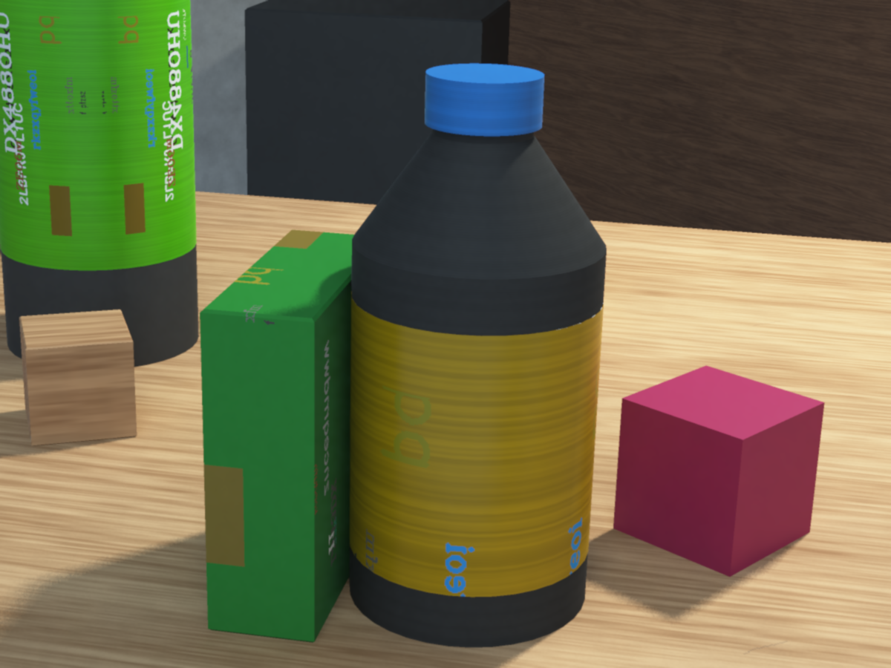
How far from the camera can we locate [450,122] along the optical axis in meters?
0.384

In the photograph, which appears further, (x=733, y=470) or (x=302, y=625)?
(x=733, y=470)

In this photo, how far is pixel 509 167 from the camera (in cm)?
38.5

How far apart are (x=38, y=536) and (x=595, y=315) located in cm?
18.4

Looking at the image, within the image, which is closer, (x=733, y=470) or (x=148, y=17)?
(x=733, y=470)

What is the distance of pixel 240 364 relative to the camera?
38.6 cm

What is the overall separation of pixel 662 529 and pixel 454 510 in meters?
0.093

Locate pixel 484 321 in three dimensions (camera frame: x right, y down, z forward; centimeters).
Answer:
(0.9, -0.3, 37.9)

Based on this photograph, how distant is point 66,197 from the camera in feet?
1.884

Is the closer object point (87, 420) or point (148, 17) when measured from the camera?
point (87, 420)

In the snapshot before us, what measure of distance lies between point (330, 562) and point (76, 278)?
0.215 m

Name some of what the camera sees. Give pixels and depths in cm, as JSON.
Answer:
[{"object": "cube", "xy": [78, 377], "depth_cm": 52.3}, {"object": "box", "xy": [278, 439], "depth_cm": 39.1}]

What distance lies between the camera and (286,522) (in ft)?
1.304

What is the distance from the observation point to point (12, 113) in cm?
57.2

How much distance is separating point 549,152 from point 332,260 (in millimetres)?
3384

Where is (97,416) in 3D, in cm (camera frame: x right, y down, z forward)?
(-11.8, 2.8, 52.9)

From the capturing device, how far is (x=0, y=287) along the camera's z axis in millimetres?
692

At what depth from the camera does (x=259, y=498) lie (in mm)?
397
